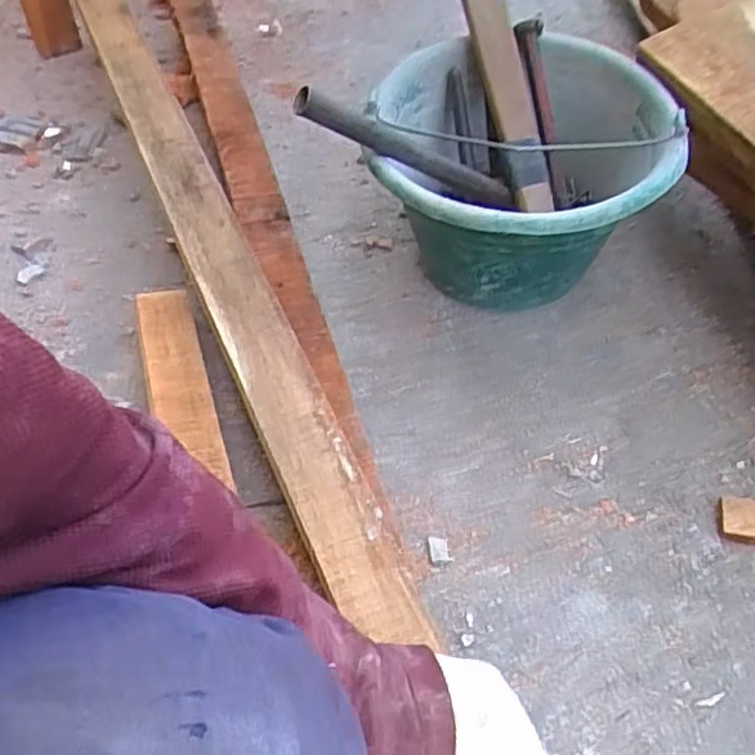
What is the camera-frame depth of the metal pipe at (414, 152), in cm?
61.1
